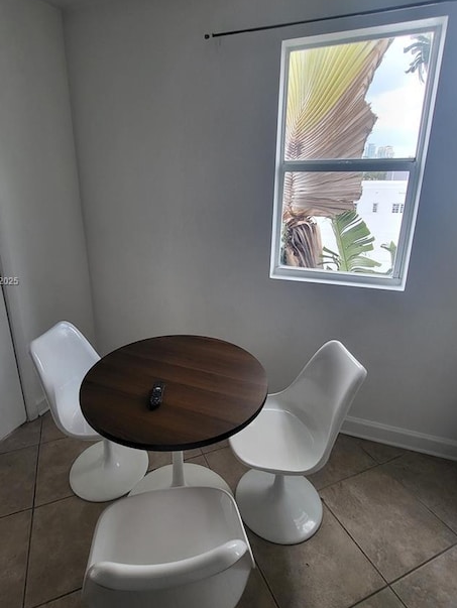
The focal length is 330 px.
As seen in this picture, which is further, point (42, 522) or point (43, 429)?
point (43, 429)

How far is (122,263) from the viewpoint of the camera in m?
2.42

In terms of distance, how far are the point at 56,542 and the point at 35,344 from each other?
0.89 metres

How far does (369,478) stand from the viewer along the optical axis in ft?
6.39

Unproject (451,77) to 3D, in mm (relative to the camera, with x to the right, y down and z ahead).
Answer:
(1005, -1040, 1510)

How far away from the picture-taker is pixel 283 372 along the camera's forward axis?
229cm

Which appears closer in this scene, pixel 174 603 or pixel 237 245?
pixel 174 603

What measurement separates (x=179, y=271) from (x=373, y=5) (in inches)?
68.4

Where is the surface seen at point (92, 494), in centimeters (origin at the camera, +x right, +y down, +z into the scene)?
(-70, 96, 174)

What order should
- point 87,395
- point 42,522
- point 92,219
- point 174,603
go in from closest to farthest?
point 174,603 < point 87,395 < point 42,522 < point 92,219

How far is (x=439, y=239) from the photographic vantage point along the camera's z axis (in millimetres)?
1738

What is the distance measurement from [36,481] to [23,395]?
615 millimetres

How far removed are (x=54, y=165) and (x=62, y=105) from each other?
1.33ft

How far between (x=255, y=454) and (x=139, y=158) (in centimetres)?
184

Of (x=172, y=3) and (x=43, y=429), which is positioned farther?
(x=43, y=429)

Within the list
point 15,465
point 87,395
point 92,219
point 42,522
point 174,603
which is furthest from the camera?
point 92,219

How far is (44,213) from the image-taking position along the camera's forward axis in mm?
2101

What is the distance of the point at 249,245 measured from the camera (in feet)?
6.76

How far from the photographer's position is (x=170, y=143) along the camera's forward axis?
200 centimetres

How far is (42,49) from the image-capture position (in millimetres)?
1900

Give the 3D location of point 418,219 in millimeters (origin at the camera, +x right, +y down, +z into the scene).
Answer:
(959, -445, 1740)

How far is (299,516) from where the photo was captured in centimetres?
166

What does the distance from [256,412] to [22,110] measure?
2.13 m
